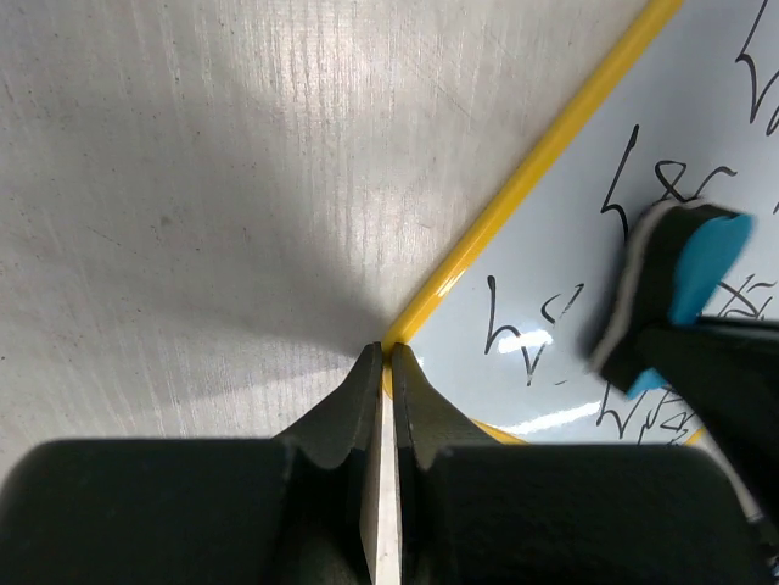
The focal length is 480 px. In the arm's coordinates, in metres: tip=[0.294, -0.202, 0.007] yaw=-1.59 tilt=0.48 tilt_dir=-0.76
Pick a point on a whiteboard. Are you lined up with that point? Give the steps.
Whiteboard: pixel (685, 127)
Where the gripper would land: (384, 350)
Gap right in the picture ≈ 0.099 m
Gap up in the picture ≈ 0.062 m
Picture right, in the arm's axes = (cos(yaw), sin(yaw)) = (cos(-1.59), sin(-1.59)) = (-0.019, -1.000)
Picture up, in the arm's axes = (-sin(yaw), cos(yaw)) = (1.000, -0.019)
Move = gap right · picture right + gap up · picture up = 0.099 · (-0.019, -1.000) + 0.062 · (1.000, -0.019) = (0.060, -0.100) m
Goal = tip + move = (0.294, -0.202) + (0.060, -0.100) = (0.354, -0.302) m
Length of the move = √(0.060² + (-0.100)²) = 0.117 m
Lined up (within 0.02 m)? 0.117 ≥ 0.02, so no
